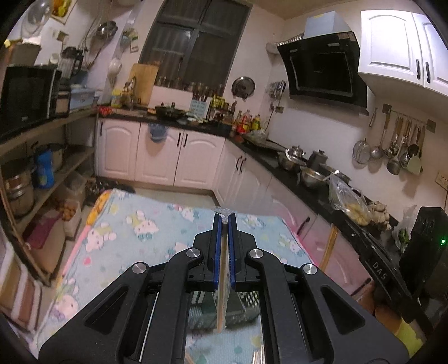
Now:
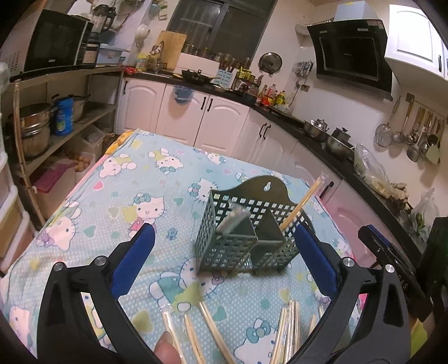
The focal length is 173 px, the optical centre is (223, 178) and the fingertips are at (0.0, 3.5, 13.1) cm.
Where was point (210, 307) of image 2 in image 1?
[193, 356]
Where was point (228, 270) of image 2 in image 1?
[205, 328]
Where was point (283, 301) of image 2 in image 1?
[254, 346]
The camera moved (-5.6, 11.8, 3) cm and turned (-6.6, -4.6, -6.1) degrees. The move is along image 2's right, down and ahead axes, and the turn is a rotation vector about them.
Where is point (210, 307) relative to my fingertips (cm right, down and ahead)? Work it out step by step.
Same point in image 1: (193, 356)
Lens distortion: too large to triangulate
Estimated depth ≈ 20.4 cm
Right of the camera ≈ -2.0 cm
Down from the camera ≈ 19.0 cm
From the fingertips = (right, down, depth) − fingertips = (-2.0, 19.0, 20.4) − (0.0, 3.5, 13.1) = (-2.0, 15.5, 7.3) cm
Between the fingers? no
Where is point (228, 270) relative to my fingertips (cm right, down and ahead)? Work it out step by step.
Same point in image 1: (205, 328)
Lens distortion: too large to triangulate
Estimated depth ≈ 26.3 cm
Right of the camera ≈ 0.9 cm
Down from the camera ≈ 15.5 cm
From the fingertips = (right, down, depth) − fingertips = (0.9, 15.5, 26.3) − (0.0, 3.5, 13.1) = (0.9, 12.0, 13.2) cm
Between the fingers? no
